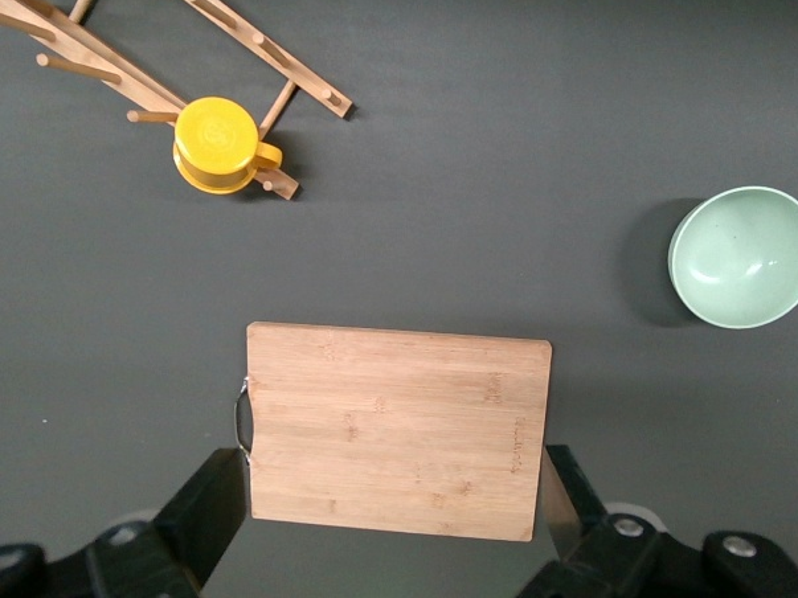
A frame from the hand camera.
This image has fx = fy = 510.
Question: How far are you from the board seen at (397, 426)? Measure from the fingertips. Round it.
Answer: 0.42m.

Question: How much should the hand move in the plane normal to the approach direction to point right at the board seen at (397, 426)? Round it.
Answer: 0.02m to the left, then 0.13m down.

